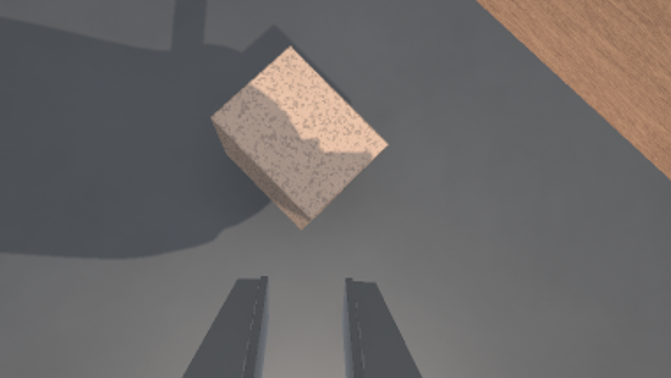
[INFO] the box at (296, 138) to pixel (650, 148) dist: 110.3cm.
[INFO] d(pixel (259, 55), pixel (76, 375)): 21.2cm.
[INFO] distance from camera to the box at (296, 138): 20.8cm.
[INFO] pixel (222, 6) distance to camera: 29.0cm.
[INFO] distant one of pixel (76, 375), pixel (259, 55): Pixel (259, 55).
[INFO] nearer of pixel (430, 60) and pixel (76, 308): Pixel (76, 308).
[INFO] pixel (589, 359) camera distance: 28.7cm.
[INFO] pixel (650, 148) distance to camera: 105.9cm.
